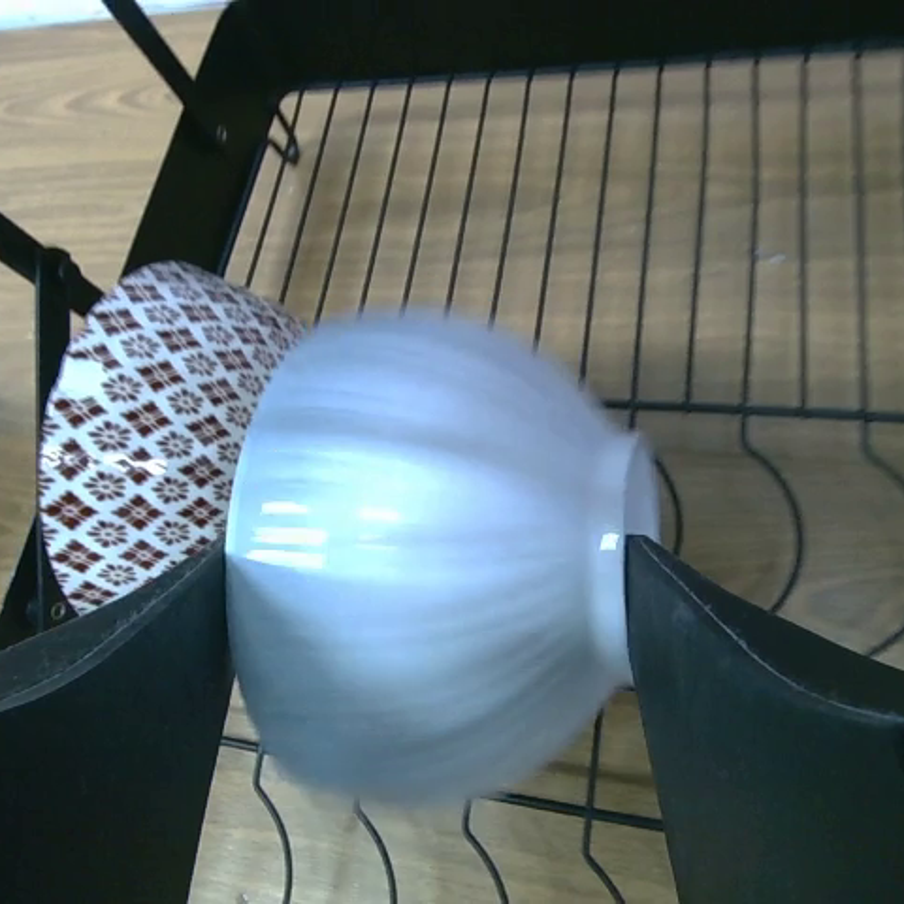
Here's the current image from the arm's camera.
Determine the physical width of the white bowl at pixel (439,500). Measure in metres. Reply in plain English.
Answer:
For the white bowl at pixel (439,500), the width is 0.070 meters.
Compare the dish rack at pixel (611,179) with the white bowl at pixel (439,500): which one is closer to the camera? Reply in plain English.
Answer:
In this photo, of the dish rack at pixel (611,179) and the white bowl at pixel (439,500), the one closer to the camera is the white bowl.
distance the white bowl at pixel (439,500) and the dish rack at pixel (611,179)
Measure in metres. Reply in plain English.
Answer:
The direct distance between the white bowl at pixel (439,500) and the dish rack at pixel (611,179) works out to 0.229 meters.
